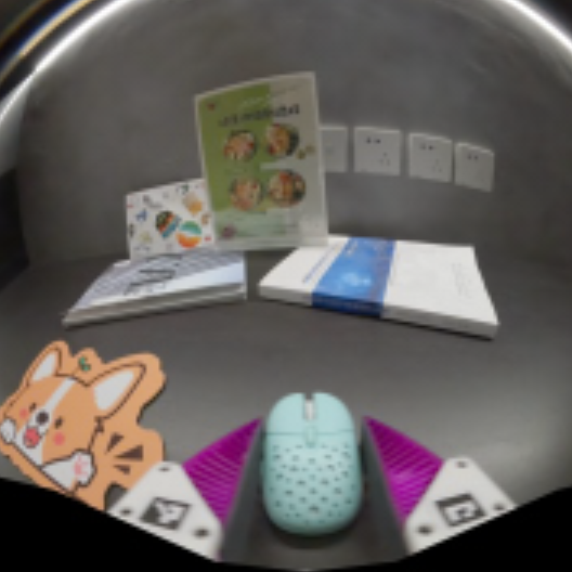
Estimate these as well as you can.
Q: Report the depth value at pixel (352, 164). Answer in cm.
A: 48.3
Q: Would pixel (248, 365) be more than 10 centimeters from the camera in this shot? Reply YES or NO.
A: YES.
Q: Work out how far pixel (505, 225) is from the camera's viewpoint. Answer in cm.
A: 46.2
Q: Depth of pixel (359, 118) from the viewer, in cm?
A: 44.5
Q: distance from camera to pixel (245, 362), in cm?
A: 26.0
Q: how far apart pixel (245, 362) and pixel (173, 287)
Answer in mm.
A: 195
